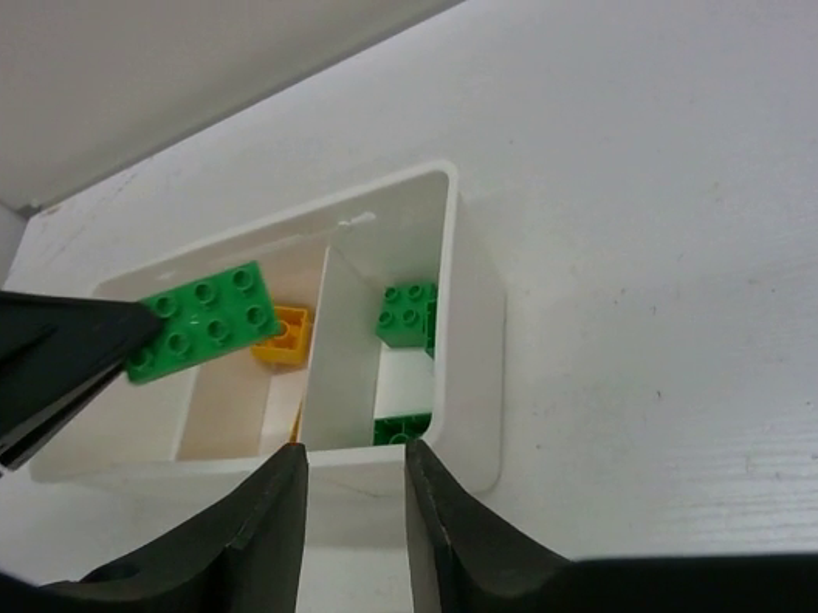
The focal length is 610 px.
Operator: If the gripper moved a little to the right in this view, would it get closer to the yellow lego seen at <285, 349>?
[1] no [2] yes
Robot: 1
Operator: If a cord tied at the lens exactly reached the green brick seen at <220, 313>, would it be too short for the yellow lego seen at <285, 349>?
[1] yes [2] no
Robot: 1
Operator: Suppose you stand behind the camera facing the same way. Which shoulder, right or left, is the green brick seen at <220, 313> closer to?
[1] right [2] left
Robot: 2
